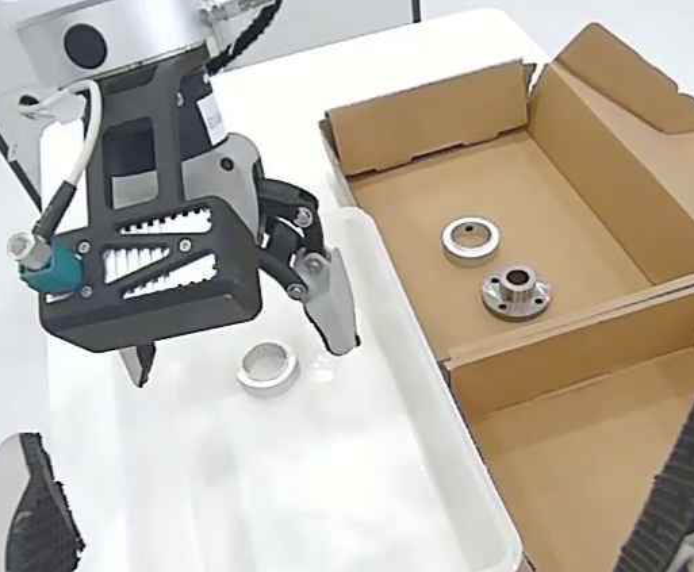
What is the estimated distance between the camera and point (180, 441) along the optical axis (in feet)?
1.630

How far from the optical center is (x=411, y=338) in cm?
41.0

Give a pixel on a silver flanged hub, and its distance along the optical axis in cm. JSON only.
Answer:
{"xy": [514, 290], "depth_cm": 52.4}

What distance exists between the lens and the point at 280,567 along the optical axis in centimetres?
41.5

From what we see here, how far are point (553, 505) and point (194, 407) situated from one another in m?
0.283

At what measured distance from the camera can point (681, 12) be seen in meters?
2.162

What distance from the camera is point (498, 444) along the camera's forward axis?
451mm

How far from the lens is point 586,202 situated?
0.614 metres

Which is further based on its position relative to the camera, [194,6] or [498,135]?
[498,135]

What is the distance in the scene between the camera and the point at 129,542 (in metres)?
0.333

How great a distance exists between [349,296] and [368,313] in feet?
0.710

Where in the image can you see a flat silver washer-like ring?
(471, 240)

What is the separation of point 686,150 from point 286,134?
0.451 metres

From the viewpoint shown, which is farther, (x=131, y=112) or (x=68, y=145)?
(x=68, y=145)

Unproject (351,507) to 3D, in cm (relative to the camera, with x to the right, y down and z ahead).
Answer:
(-0.2, 15.2, 43.5)

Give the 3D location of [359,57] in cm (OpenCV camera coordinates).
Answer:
(1.0, -27.1, 83.8)

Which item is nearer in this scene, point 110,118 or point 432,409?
point 110,118

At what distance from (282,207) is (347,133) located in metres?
0.367

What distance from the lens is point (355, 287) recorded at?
55.1 centimetres
